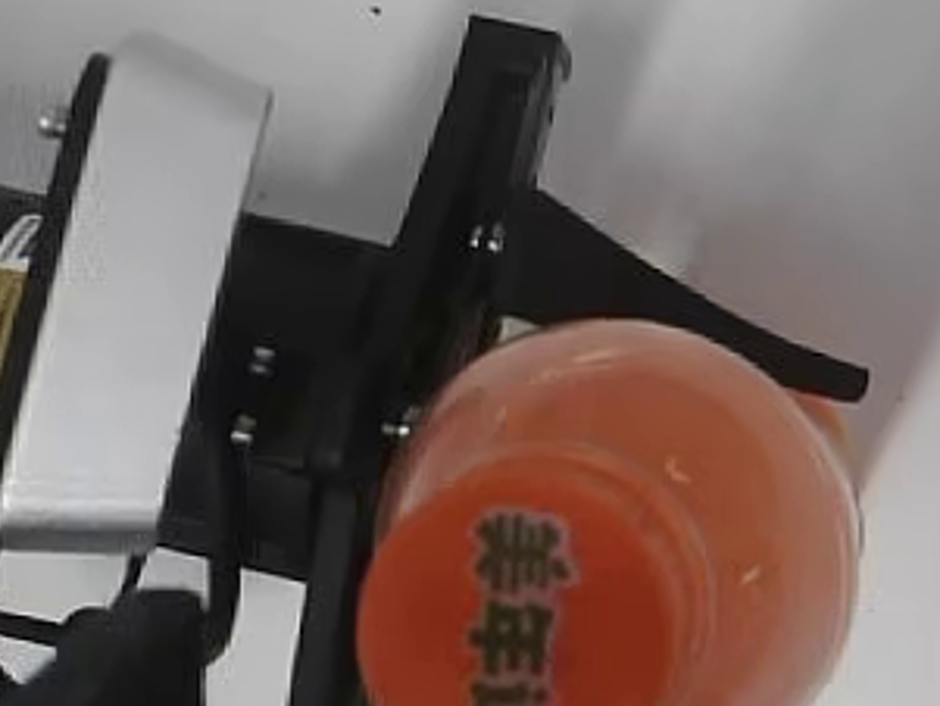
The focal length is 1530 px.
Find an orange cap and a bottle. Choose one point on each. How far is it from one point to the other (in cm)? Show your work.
Orange cap: at (519, 623), depth ≈ 13.1 cm
Bottle: at (610, 591), depth ≈ 13.1 cm
Offset across the image ≈ 0.8 cm
Depth offset = 13.1 − 13.1 = 0.0 cm
Total distance = √(offset across the image² + depth offset²) = √(0.8² + 0.0²) = 0.8 cm
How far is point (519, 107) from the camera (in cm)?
29.6
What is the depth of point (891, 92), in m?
0.357
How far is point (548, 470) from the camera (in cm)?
13.7
